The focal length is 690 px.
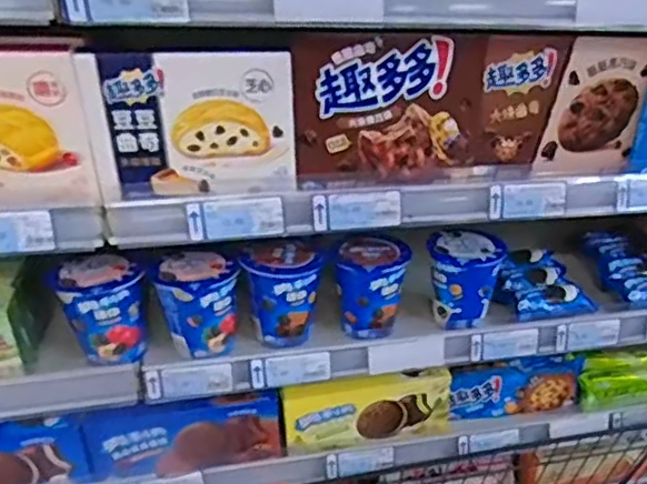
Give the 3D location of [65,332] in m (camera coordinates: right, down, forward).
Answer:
(-0.302, 0.113, 0.871)

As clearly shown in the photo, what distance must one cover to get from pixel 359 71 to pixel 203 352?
1.193 ft

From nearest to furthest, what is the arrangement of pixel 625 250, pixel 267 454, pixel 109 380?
pixel 109 380 → pixel 267 454 → pixel 625 250

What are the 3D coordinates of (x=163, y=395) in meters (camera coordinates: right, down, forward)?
(-0.177, 0.178, 0.807)

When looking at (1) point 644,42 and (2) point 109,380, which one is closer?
(1) point 644,42

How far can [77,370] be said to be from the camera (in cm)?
80.6

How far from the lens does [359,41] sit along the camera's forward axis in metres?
0.701

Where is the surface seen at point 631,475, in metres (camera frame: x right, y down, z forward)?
(0.514, 0.389, 1.060)

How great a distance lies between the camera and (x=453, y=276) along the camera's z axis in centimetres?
84.2

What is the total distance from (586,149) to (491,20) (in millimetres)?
200

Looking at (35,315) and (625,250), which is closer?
(35,315)

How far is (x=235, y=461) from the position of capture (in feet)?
2.942

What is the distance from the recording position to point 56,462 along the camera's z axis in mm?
858

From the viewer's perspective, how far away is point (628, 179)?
0.779m

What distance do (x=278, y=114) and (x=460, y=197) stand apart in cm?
21.0

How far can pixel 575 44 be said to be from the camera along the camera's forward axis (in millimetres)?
725

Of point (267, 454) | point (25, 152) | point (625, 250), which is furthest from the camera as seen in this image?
point (625, 250)

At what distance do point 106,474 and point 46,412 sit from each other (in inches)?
4.54

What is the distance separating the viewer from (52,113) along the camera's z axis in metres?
0.680

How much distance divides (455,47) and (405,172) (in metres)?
0.139

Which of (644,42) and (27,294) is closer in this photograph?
(644,42)

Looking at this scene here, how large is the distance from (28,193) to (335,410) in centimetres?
43.4

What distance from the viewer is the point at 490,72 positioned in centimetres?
73.4
